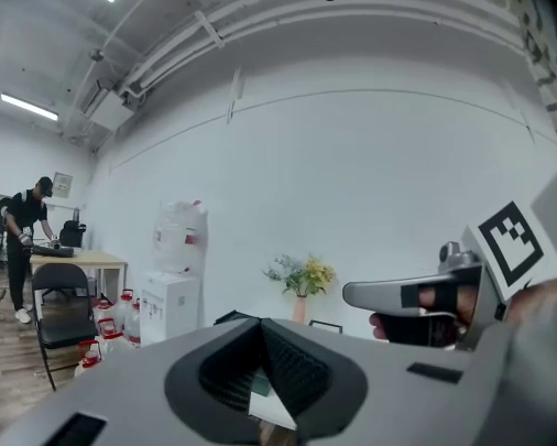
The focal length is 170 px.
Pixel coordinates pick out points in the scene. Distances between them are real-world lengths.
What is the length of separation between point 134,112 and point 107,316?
8.983ft

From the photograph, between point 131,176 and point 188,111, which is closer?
point 188,111

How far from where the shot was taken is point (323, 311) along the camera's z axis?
0.763 meters

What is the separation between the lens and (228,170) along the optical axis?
3.600 feet

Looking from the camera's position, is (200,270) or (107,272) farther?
(107,272)

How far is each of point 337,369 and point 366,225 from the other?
840 millimetres

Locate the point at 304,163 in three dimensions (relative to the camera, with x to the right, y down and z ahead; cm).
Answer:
(15.1, -33.9, 93.7)

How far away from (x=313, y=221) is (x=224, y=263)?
0.591 meters

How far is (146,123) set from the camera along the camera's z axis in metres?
1.765

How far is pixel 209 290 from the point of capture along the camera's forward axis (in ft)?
3.201

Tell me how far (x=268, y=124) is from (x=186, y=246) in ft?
3.190

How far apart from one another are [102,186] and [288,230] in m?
3.441

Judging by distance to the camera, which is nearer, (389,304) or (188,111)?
(389,304)

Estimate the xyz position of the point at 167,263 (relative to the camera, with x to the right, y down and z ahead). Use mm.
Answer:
(-666, 243, 851)

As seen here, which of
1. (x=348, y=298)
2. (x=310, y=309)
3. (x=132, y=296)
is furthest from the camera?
(x=132, y=296)

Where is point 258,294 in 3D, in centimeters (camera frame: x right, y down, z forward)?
(-10.8, 40.2, 87.5)

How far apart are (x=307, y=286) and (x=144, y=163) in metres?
2.139

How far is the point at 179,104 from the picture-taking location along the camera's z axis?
60.68 inches

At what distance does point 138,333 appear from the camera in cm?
86.1

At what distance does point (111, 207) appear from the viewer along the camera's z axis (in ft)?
5.633

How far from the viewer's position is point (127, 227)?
1.466 metres

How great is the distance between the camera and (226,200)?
3.468 ft

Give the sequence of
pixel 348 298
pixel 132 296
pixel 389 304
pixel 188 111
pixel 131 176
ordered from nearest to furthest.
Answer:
pixel 389 304, pixel 348 298, pixel 132 296, pixel 188 111, pixel 131 176
